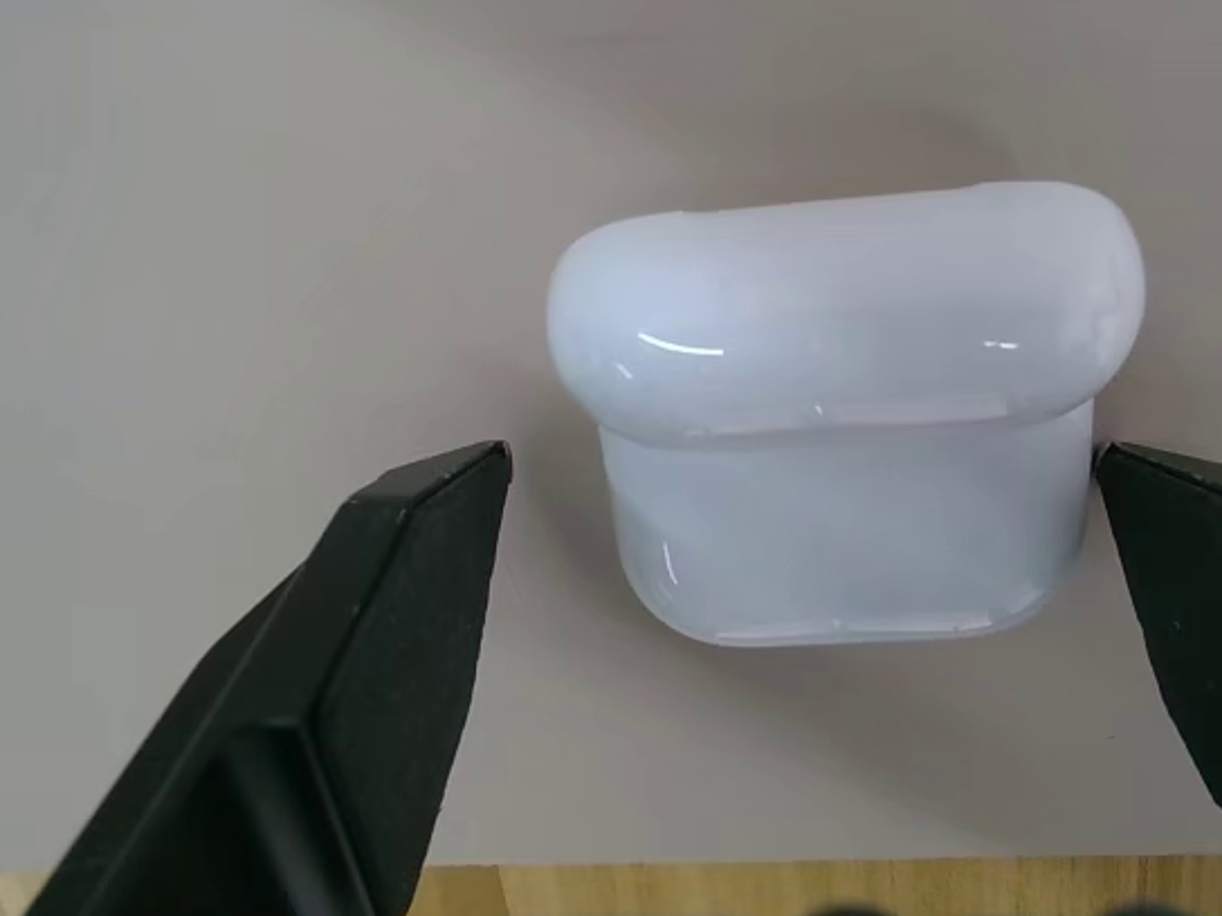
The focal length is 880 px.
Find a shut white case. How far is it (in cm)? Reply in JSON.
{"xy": [843, 369], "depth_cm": 7.3}
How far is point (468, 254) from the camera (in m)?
0.099
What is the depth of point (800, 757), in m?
0.115
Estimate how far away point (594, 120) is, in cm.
9.3
